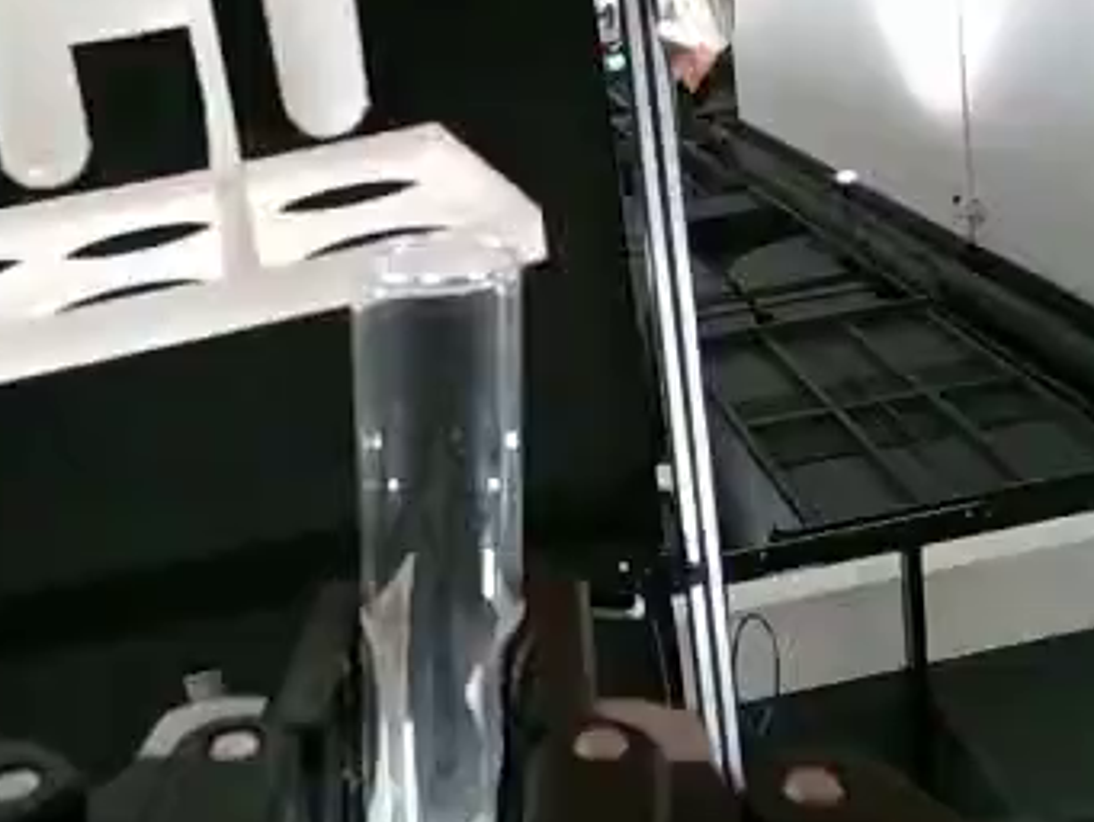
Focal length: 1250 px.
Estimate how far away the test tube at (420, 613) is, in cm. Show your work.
Physical size ≈ 1.7 cm
Opposite edges: (364, 613), (518, 613)
Size in the image = 518 - 364 = 154 px
Depth = focal length × physical size / size in the image = 1250 × 1.7 / 154 = 13.8 cm
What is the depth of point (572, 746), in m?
0.109
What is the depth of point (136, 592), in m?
1.410
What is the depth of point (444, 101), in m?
1.321
